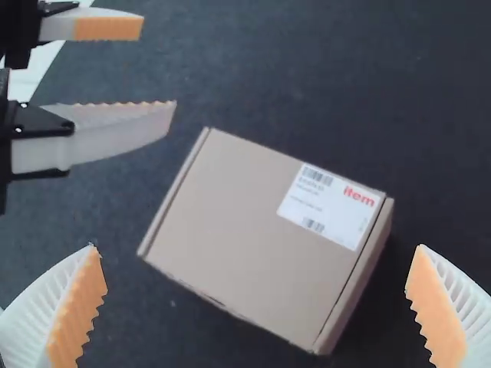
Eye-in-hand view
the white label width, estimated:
1.9 inches
